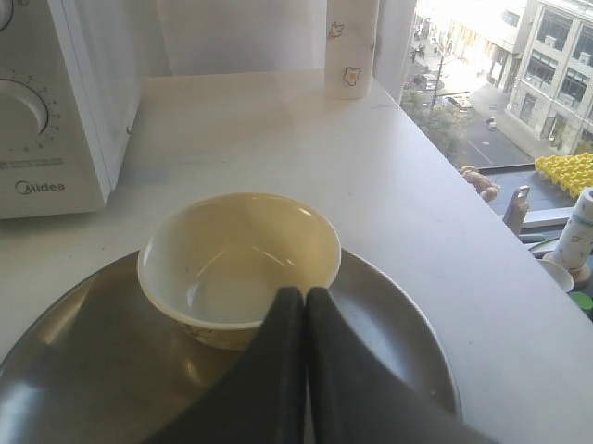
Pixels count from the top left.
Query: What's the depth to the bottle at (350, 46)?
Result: 24.6 inches
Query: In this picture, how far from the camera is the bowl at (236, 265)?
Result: 13.7 inches
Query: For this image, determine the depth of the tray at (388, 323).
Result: 12.2 inches
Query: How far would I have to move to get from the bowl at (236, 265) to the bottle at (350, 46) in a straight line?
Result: 15.7 inches
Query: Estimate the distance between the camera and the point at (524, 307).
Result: 13.4 inches
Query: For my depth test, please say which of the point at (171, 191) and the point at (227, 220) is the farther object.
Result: The point at (171, 191)
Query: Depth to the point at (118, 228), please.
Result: 16.1 inches
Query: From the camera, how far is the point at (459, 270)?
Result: 14.6 inches
